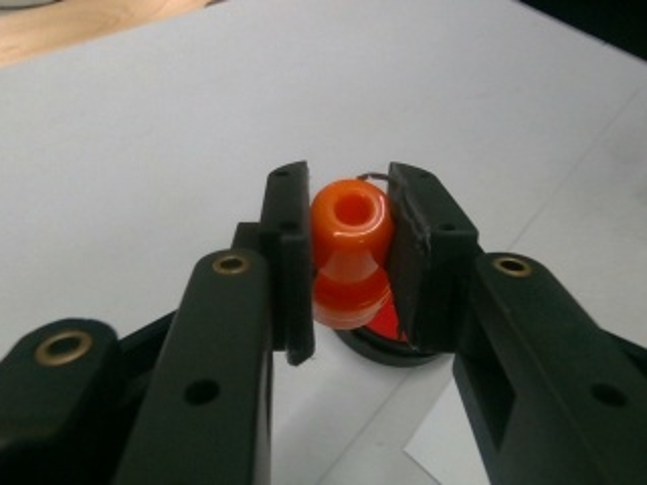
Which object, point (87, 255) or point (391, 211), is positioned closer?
point (391, 211)

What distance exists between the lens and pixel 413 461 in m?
0.166

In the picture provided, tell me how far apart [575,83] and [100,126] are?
14.54 inches

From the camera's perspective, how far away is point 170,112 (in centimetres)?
26.5

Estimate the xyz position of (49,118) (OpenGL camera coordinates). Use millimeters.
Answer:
(-155, 70, -245)

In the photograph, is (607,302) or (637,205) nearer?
(607,302)

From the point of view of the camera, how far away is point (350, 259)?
100mm

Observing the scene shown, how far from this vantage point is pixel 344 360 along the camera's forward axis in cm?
18.7

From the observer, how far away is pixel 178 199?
0.739 ft

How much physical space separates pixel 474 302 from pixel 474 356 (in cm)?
1.1

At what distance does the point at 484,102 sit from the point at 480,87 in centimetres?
2.0

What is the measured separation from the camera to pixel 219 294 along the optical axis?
0.225ft

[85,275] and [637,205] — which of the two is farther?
[637,205]

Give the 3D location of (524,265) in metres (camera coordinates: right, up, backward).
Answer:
(0.036, -0.004, -0.078)

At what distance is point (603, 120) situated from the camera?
34.3cm

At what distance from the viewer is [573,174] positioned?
0.294m

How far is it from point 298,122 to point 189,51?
0.334 feet

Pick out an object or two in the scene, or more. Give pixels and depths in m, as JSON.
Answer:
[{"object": "orange stamp", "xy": [350, 251], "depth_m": 0.099}]
